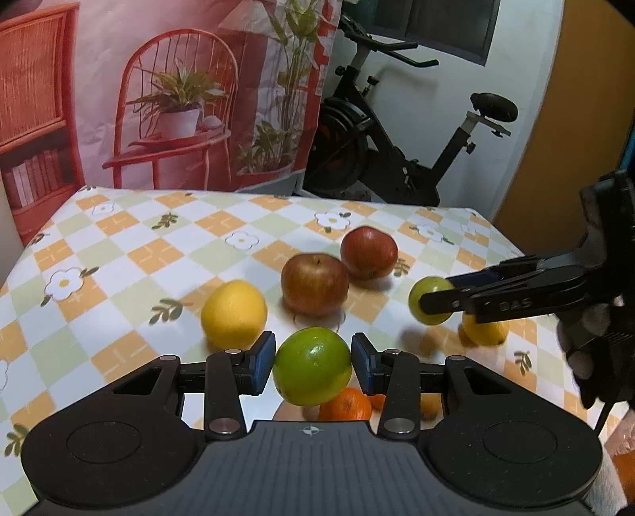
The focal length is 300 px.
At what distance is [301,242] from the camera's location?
15.92 inches

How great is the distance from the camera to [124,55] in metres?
0.46

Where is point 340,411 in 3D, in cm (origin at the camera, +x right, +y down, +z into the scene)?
(2.0, 10.3, 19.6)

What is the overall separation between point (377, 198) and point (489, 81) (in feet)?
2.83

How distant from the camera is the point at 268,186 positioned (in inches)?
48.88

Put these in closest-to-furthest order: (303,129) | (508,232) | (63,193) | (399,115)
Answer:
(63,193) < (508,232) < (303,129) < (399,115)

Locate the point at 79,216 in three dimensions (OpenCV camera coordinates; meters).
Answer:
(-0.370, -0.083, 0.359)

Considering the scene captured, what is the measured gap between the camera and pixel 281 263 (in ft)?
1.18

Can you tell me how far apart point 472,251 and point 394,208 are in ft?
0.56

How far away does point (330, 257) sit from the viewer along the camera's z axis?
292mm

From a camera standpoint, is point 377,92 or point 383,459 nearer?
point 383,459

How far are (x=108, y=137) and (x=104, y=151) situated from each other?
0.04 meters

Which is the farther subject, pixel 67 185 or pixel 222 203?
pixel 67 185

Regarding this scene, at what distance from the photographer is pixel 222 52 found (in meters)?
0.69

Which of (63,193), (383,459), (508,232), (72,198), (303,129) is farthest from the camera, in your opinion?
(303,129)

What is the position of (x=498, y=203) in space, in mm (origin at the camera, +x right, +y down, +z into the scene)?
(941, -329, 1262)

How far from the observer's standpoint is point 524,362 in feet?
0.95

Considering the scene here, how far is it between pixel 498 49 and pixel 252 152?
1289 mm

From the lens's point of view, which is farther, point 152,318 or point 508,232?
point 508,232

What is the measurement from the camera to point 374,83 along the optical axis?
1137 mm

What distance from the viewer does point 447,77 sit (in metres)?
1.14

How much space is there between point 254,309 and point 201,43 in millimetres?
810

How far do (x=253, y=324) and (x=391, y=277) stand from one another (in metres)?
0.21
